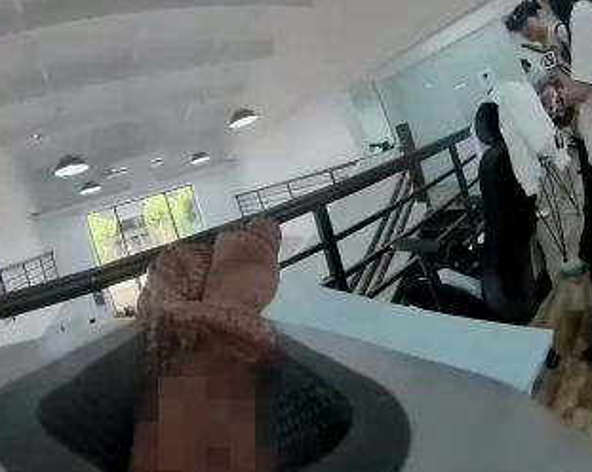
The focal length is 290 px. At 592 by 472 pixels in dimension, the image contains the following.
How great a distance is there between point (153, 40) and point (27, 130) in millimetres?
3039

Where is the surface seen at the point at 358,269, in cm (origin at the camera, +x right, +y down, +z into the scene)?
(30.5, 16.3, 147.5)

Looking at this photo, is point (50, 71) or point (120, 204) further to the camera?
point (120, 204)

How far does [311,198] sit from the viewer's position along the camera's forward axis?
1.306m

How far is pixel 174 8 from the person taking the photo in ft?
8.654

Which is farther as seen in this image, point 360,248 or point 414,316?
point 360,248

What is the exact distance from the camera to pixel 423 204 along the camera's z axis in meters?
4.264

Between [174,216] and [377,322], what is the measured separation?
280.69 inches

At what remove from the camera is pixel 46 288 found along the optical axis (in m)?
0.713

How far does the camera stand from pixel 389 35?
3492mm

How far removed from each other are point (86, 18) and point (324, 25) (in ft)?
12.065

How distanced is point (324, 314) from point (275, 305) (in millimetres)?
194

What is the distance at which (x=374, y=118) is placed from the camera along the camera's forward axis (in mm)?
5397

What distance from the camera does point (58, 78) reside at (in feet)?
9.198

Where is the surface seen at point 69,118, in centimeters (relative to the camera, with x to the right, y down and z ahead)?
(-402.6, -205.5, 380.1)

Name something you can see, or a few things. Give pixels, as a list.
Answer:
- cloth (200, 360)

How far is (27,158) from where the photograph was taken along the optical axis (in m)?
4.060
